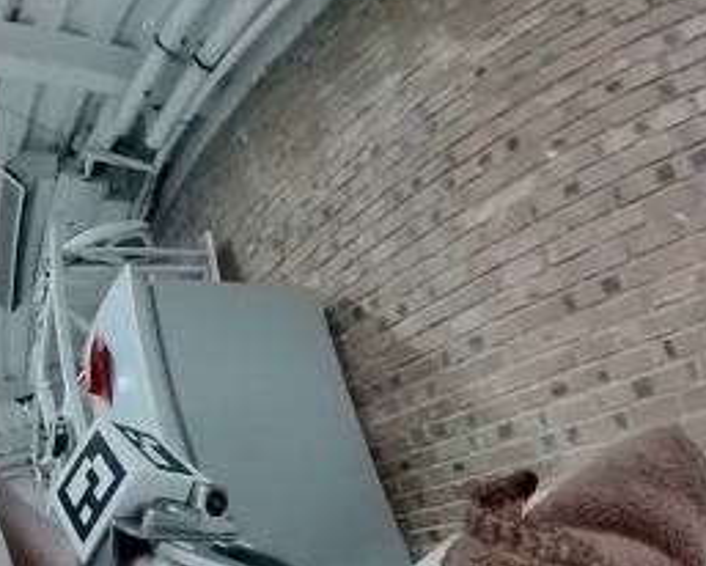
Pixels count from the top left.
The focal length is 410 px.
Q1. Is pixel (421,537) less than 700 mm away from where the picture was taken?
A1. No

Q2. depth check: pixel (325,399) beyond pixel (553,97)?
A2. Yes

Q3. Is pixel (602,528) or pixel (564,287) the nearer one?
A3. Pixel (602,528)

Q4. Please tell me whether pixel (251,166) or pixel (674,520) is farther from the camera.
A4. Pixel (251,166)

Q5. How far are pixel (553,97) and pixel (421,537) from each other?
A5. 1268 mm

